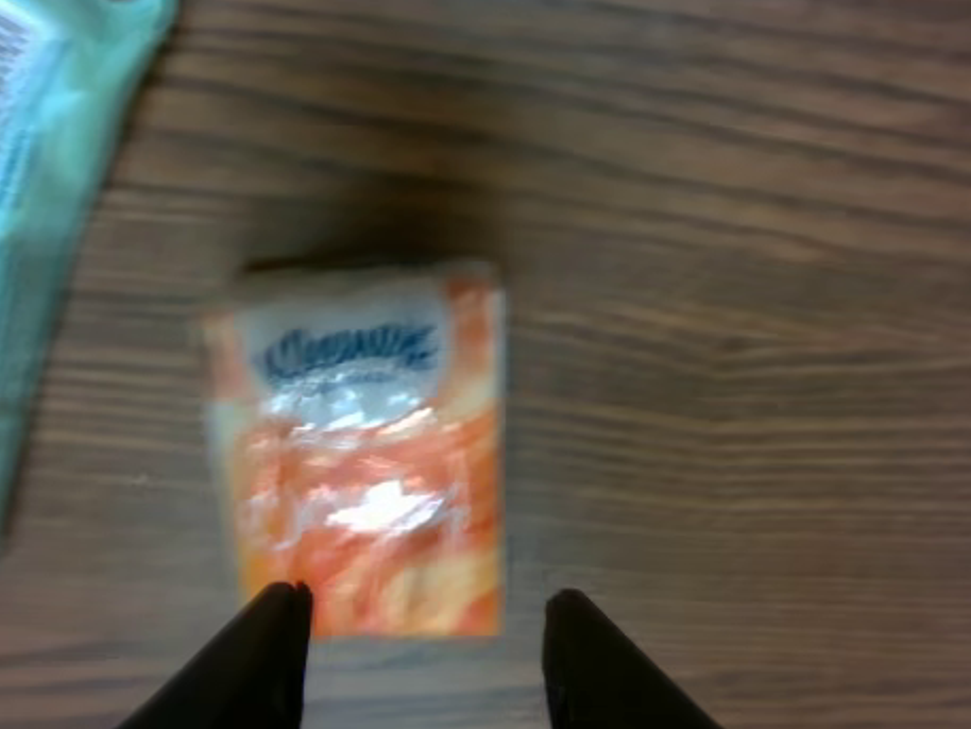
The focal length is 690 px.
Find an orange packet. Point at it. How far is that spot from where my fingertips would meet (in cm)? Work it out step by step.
Where the fingertips would meet: pixel (430, 622), depth ≈ 9.5 cm
Orange packet: pixel (355, 415), depth ≈ 11.9 cm
Forward = object depth - fingertip depth = 11.9 - 9.5 = 2.4 cm
Right of the fingertips ≈ -1.3 cm
Down from the fingertips ≈ -2.7 cm
Total distance = √(forward² + right² + down²) = √(2.4² + (-1.3)² + (-2.7)²) = 3.8 cm
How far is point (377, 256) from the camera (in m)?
0.137
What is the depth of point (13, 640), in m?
0.172
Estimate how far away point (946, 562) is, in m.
0.168
